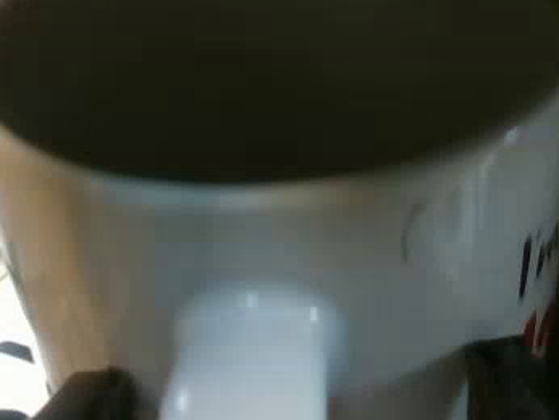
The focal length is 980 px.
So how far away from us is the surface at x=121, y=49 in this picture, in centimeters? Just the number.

14.2

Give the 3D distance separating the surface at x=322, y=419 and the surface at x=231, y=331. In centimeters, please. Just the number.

1.4

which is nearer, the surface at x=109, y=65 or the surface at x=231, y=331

surface at x=231, y=331

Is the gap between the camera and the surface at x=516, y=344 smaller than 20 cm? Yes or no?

Yes.

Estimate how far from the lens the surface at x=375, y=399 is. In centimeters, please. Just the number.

12.1

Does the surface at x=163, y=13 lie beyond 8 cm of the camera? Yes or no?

Yes.

